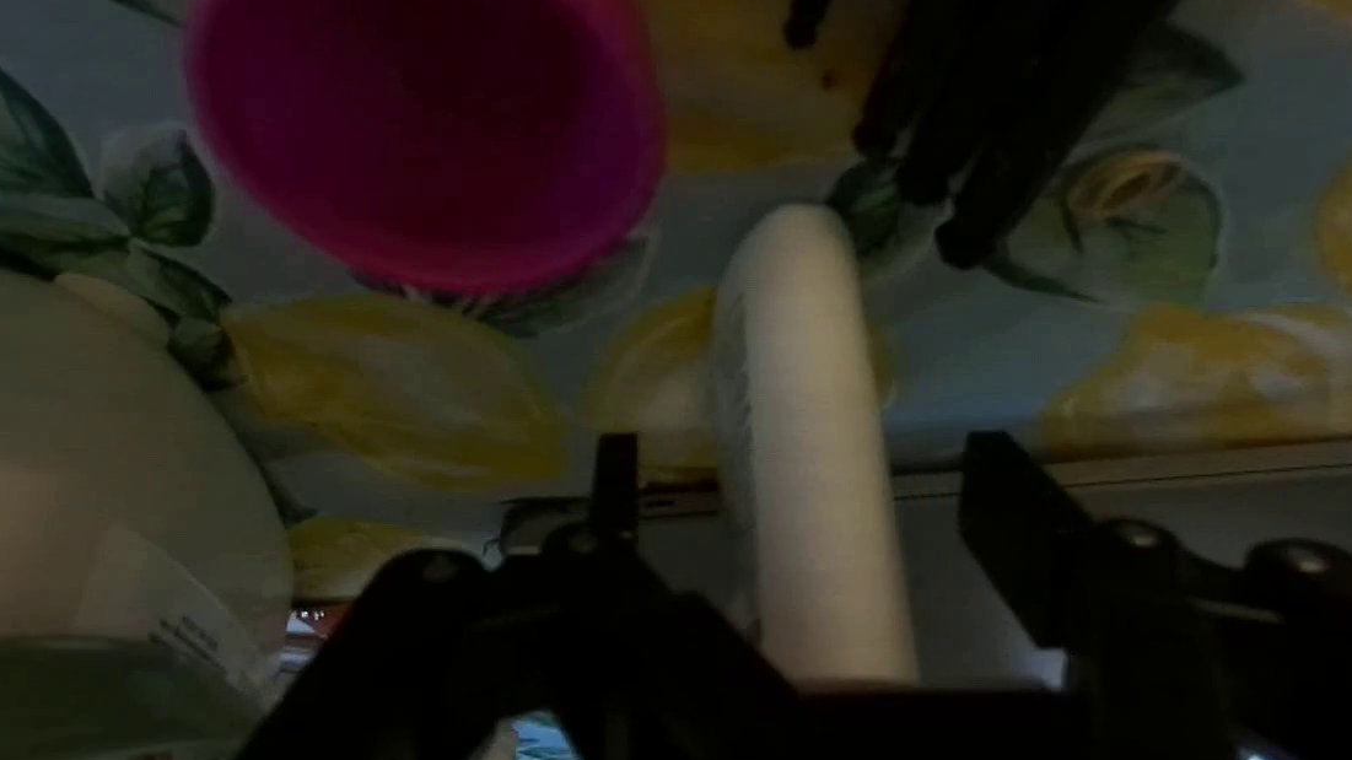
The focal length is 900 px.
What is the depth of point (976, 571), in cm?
25.3
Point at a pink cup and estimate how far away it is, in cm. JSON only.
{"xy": [423, 76], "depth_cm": 12.8}
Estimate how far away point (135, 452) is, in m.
0.188
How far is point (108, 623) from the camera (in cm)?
17.0
